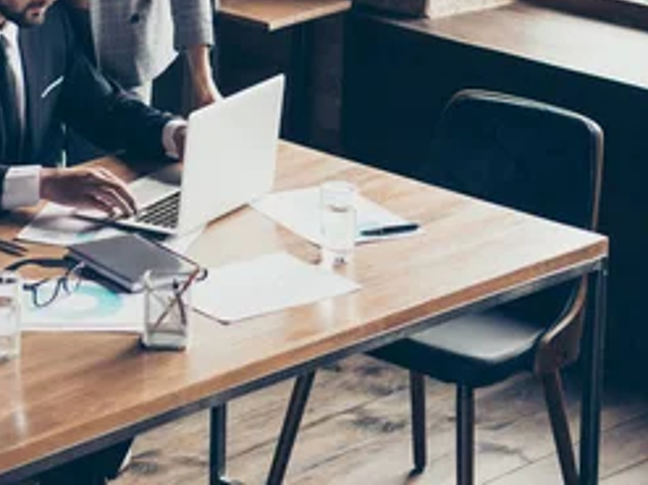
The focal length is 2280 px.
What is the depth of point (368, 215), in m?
4.445
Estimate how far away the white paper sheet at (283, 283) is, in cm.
406.6
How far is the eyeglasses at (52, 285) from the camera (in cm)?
401.0
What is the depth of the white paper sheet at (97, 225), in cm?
427.3
